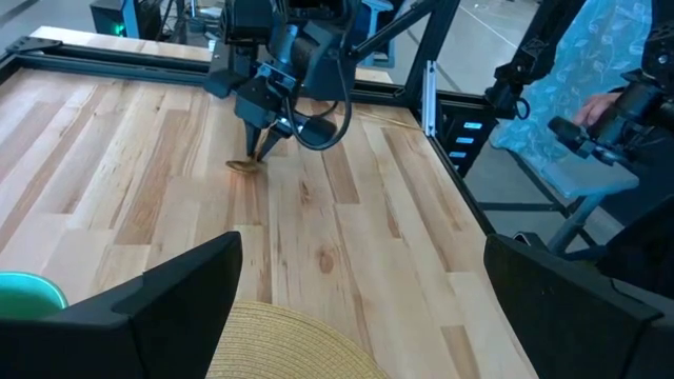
Question: How should the TCP move, along its own three axes, to reach the green cup @ 32,296, in inches? Reply in plain English.
Answer: 8.3 inches left, 3.3 inches down and 3.4 inches forward to reach the green cup @ 32,296.

